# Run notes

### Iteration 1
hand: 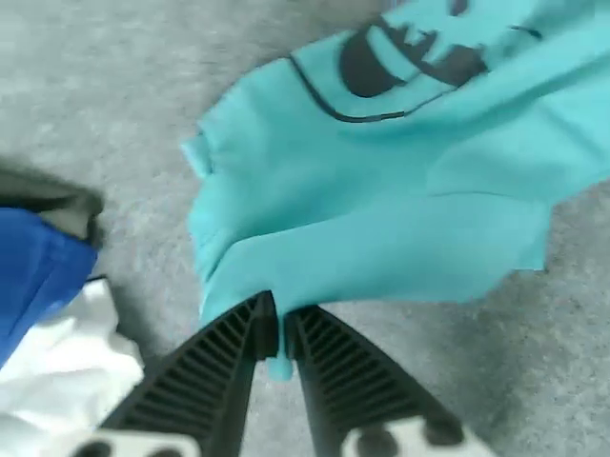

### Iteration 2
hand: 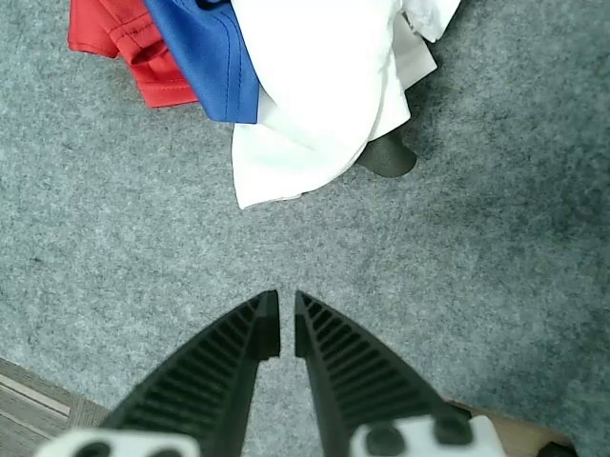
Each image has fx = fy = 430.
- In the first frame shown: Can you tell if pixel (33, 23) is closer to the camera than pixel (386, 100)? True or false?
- false
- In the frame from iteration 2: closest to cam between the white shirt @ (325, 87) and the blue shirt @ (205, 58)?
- the white shirt

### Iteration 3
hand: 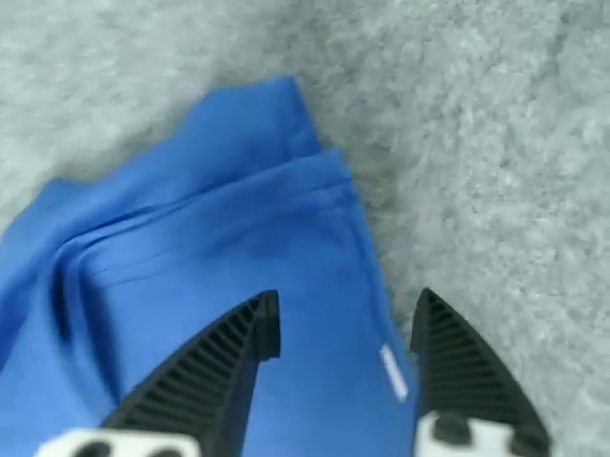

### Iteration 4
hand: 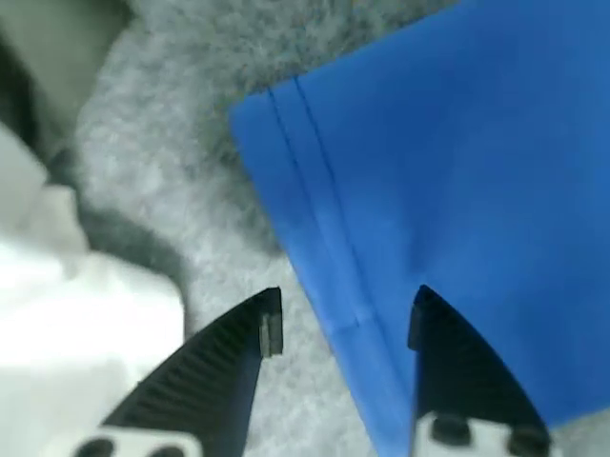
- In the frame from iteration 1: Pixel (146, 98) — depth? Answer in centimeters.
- 25.6cm
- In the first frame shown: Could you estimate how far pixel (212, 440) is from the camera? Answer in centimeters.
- 7.8cm
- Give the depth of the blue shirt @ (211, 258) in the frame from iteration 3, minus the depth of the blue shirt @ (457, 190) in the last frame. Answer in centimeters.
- 3.4cm
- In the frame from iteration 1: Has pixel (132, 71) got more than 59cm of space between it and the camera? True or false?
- false
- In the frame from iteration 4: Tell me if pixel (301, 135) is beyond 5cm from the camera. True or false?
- true
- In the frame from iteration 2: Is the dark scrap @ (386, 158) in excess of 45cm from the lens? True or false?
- false
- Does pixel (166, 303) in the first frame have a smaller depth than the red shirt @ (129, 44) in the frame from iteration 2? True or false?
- false
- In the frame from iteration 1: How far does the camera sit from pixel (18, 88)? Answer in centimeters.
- 26.7cm
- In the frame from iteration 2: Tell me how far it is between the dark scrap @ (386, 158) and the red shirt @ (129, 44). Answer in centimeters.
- 15.1cm
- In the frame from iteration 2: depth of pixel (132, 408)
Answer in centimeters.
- 8.4cm
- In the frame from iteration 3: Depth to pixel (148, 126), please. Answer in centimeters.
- 16.9cm
